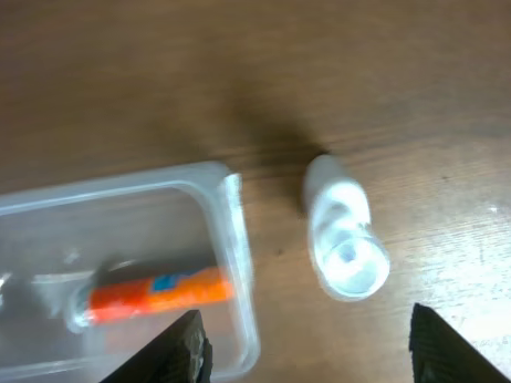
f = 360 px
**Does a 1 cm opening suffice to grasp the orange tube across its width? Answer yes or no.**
no

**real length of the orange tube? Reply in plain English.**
The true length of the orange tube, not its pixel size, is 11.5 cm.

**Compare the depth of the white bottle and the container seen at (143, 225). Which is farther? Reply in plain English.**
In terms of distance to the camera, between the white bottle and the container seen at (143, 225) the larger belongs to the container.

